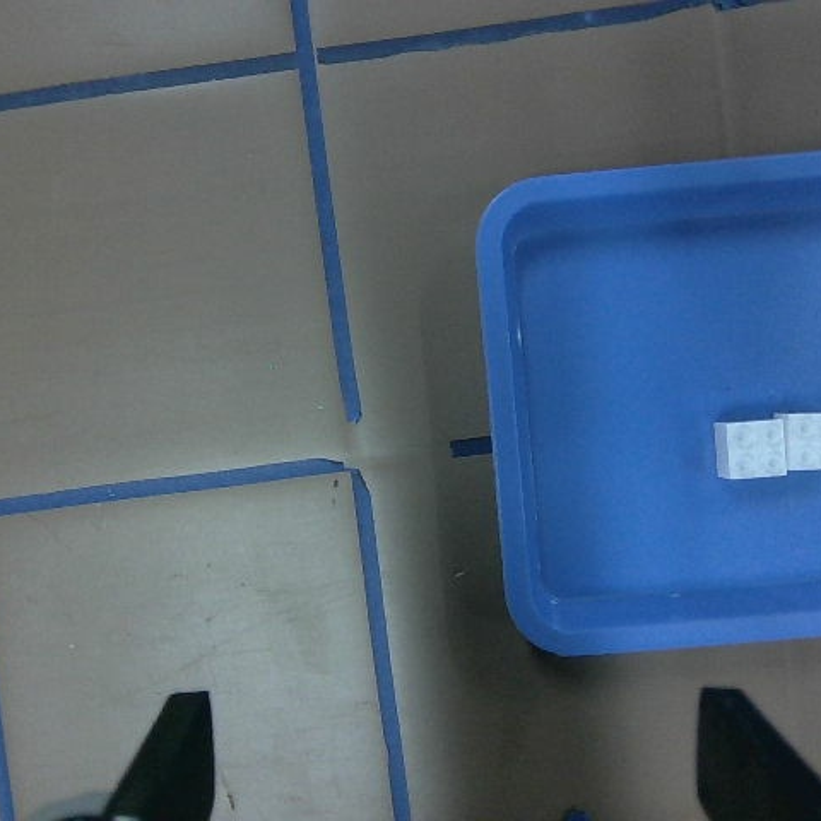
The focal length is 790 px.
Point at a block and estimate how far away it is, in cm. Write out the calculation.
Location: (748, 445)
Endpoints: (748, 421), (752, 477)
Size in the image = sqrt((752 - 748)^2 + (477 - 421)^2) = 56 px
True size: about 3.2 cm
Depth = focal length * true size / size in the image = 790 * 3.2 / 56 = 45.1 cm
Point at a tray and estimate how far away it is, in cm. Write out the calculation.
Location: (664, 300)
Endpoints: (705, 163), (745, 640)
Size in the image = sqrt((745 - 705)^2 + (640 - 163)^2) = 479 px
True size: about 26.3 cm
Depth = focal length * true size / size in the image = 790 * 26.3 / 479 = 43.4 cm
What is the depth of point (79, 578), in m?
0.476
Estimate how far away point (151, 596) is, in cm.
47.5
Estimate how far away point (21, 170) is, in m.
0.471
